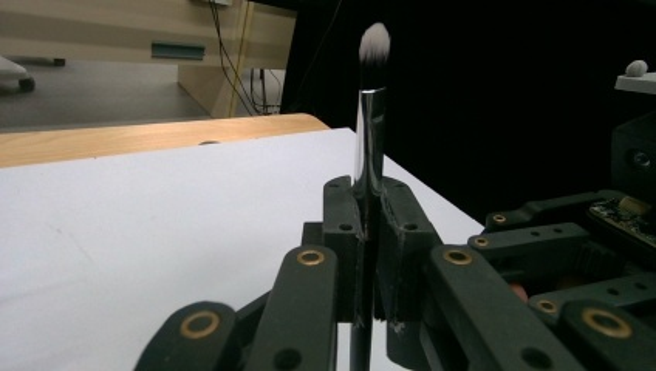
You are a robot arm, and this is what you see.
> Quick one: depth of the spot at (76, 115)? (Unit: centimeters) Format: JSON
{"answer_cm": 142.4}
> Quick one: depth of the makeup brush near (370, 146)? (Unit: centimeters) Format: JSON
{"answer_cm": 8.9}
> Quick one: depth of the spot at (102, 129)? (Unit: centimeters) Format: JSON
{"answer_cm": 42.4}
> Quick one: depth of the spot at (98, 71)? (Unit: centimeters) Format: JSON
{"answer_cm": 179.7}
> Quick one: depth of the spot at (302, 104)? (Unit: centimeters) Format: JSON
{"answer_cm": 152.9}
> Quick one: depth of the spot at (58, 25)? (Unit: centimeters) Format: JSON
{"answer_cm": 107.6}
